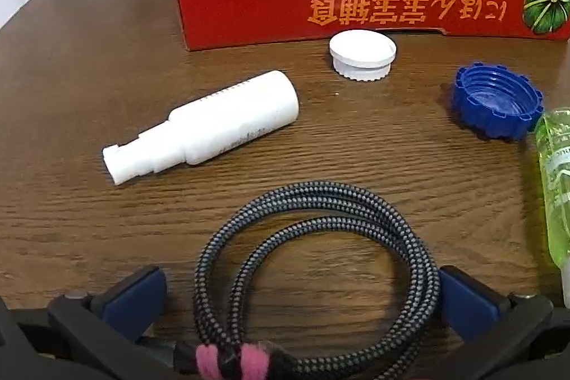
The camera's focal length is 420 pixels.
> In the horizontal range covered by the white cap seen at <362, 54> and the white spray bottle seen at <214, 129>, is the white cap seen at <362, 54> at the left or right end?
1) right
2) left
1
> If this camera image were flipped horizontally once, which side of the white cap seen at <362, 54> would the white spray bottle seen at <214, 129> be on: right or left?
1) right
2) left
1
